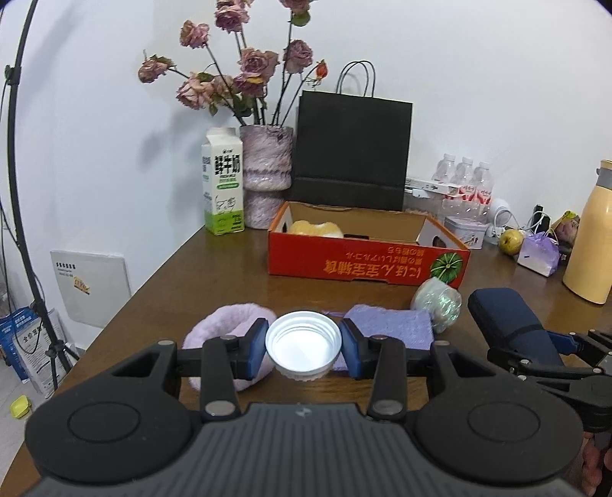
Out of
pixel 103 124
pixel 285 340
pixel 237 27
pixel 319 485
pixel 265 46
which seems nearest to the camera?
pixel 319 485

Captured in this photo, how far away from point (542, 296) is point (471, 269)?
169 millimetres

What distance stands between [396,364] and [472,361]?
0.090 feet

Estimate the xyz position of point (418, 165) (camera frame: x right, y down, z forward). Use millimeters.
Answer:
(308, -241, 704)

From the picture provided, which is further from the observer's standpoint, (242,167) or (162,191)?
(162,191)

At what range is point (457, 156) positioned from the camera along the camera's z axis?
27.01 inches

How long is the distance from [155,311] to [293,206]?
386 millimetres

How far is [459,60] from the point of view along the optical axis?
1.887 feet

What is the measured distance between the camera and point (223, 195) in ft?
1.92

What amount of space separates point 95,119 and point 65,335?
1.00 m

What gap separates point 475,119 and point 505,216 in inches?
11.49

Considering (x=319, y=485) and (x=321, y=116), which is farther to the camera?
(x=321, y=116)

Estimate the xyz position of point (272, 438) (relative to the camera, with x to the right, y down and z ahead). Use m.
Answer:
(-0.006, 0.038, 0.050)

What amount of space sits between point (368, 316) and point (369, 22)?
0.73m

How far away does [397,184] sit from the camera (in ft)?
1.99

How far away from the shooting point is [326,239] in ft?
1.36

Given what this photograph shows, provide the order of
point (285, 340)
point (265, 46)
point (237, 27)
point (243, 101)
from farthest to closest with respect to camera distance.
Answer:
point (265, 46), point (243, 101), point (237, 27), point (285, 340)

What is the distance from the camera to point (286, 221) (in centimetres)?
57.1

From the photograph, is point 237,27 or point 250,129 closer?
point 237,27

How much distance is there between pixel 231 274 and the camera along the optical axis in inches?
17.43

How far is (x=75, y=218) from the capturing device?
76.6 centimetres

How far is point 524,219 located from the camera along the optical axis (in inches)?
29.21

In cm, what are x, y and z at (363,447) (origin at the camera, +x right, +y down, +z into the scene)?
(1.2, 3.8, 4.7)
